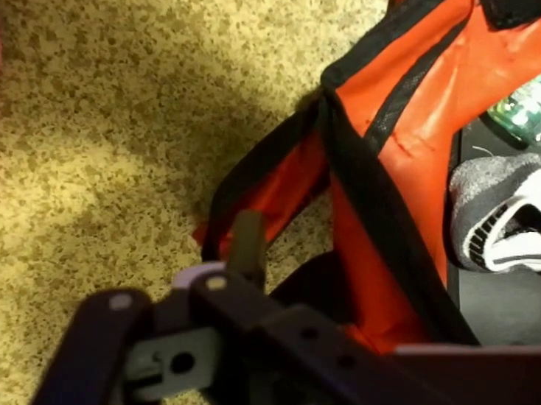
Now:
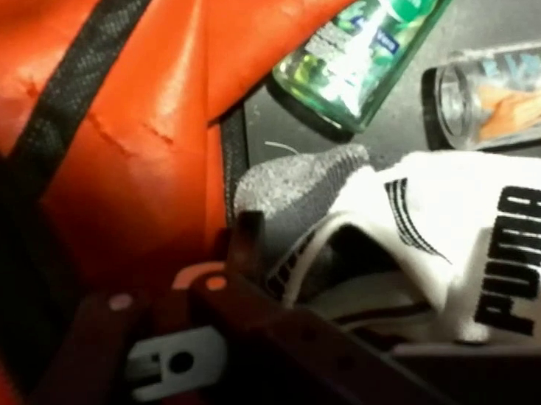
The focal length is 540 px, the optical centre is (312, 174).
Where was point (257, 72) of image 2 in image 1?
[481, 108]
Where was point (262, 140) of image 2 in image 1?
[470, 145]
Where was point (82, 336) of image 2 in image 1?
on the gripper
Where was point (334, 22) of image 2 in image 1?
[531, 82]
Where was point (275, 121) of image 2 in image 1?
[480, 134]
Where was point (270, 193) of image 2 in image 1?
[477, 179]
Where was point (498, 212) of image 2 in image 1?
out of view
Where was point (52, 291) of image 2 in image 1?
[402, 225]
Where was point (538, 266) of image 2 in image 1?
out of view
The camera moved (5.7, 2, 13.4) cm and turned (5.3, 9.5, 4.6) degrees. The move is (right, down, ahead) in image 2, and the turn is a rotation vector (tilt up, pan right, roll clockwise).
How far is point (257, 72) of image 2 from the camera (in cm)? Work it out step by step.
Match in image 1: (481, 108)
Lens distortion: small
Corrected for the turn = (481, 108) rotated by (-5.3, -9.5, -4.6) degrees = (382, 151)
Parallax in x = 382 - 257 = 125 px
Pixels from centre = 382 - 312 = 70 px
Depth = (focal length * move right - pixels from centre * move ahead) / parallax = (540 * 5.7 - 70 * 13.4) / 125 = (3078 - 938) / 125 = 2140 / 125 = 17.1 cm
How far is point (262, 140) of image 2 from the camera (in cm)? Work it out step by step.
Match in image 1: (470, 145)
Lens distortion: small
Corrected for the turn = (470, 145) rotated by (-5.3, -9.5, -4.6) degrees = (376, 187)
Parallax in x = 376 - 262 = 114 px
Pixels from centre = 376 - 312 = 64 px
Depth = (focal length * move right - pixels from centre * move ahead) / parallax = (540 * 5.7 - 64 * 13.4) / 114 = (3078 - 857.6) / 114 = 2220.4 / 114 = 19.5 cm
